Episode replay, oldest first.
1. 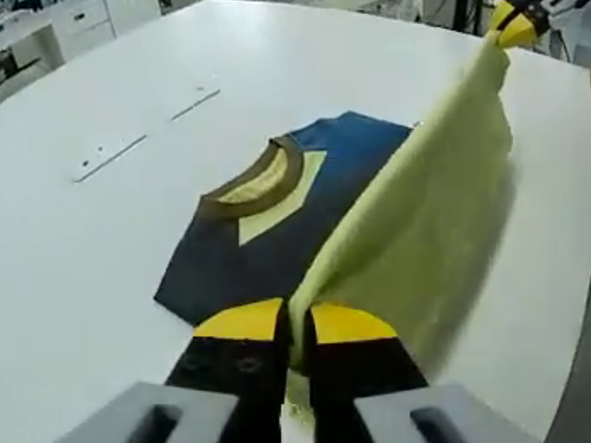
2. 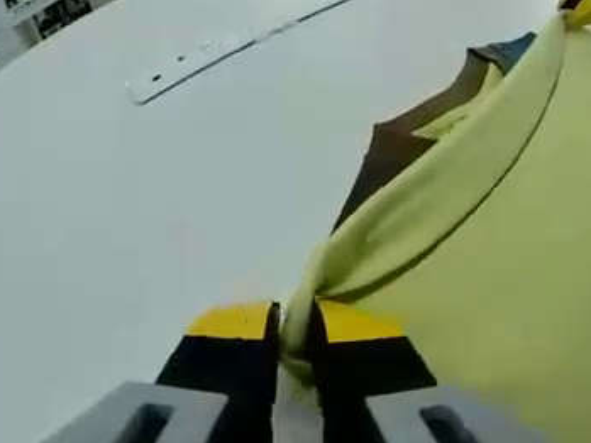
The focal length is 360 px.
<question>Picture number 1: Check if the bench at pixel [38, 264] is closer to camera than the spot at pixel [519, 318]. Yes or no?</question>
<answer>no</answer>
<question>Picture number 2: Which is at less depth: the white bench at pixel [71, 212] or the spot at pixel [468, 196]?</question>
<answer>The spot at pixel [468, 196] is nearer.</answer>
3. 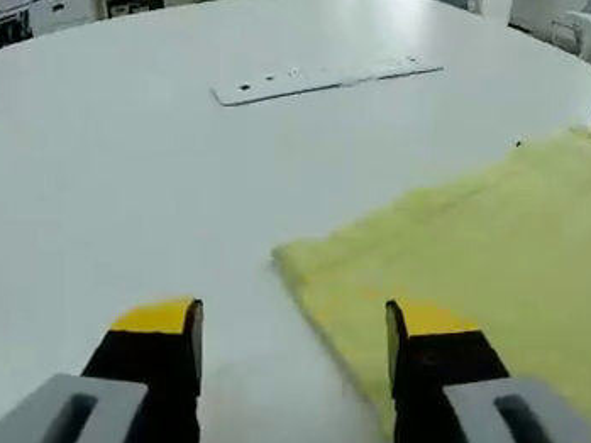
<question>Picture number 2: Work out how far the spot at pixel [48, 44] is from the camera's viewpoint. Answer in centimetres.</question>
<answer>It's roughly 52.1 cm from the lens.</answer>
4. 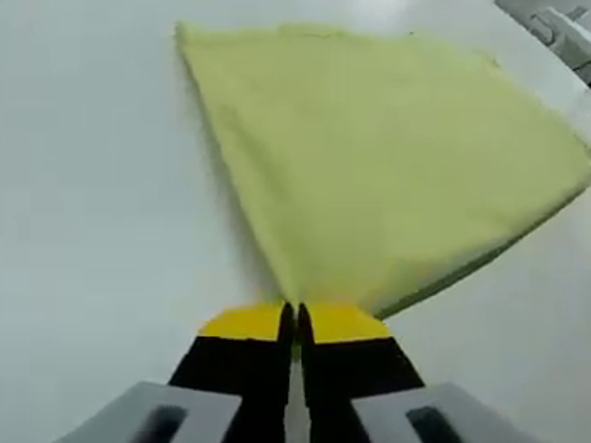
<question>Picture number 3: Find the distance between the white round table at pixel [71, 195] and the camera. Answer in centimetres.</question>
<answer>Approximately 22.1 cm.</answer>
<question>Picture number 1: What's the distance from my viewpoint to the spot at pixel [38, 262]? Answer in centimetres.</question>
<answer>33.0 cm.</answer>
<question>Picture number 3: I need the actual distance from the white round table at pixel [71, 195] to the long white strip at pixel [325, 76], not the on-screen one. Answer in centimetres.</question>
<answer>Around 28.1 cm, point to point.</answer>
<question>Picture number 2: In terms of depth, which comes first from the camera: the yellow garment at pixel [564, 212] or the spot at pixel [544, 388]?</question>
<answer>The spot at pixel [544, 388] is nearer.</answer>
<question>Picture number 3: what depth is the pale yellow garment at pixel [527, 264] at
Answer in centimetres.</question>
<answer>I'd estimate 17.6 cm.</answer>
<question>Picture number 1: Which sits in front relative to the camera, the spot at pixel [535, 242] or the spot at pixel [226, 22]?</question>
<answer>The nearer one is the spot at pixel [535, 242].</answer>
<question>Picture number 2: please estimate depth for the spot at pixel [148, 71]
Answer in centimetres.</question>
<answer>The depth is 31.0 cm.</answer>
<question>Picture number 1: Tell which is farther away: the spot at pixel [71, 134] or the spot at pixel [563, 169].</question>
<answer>I'd go with the spot at pixel [71, 134].</answer>
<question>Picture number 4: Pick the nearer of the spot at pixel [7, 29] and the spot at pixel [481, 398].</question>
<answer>The spot at pixel [481, 398] is in front.</answer>
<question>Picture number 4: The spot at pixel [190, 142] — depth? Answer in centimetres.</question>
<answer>Somewhere near 17.0 cm.</answer>
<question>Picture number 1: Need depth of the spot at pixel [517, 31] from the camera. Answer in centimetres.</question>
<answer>Somewhere near 25.0 cm.</answer>
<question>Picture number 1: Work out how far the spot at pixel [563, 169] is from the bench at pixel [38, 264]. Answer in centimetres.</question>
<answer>The distance is about 62.4 cm.</answer>
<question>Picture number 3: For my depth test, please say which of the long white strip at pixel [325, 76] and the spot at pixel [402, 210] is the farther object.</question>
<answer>The long white strip at pixel [325, 76] is farther.</answer>
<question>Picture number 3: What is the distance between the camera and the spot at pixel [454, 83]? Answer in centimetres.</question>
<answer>37.1 cm, roughly.</answer>
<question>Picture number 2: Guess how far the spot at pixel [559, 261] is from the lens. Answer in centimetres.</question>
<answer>12.1 cm, roughly.</answer>
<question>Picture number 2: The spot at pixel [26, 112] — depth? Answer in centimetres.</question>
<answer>It's about 33.2 cm away.</answer>
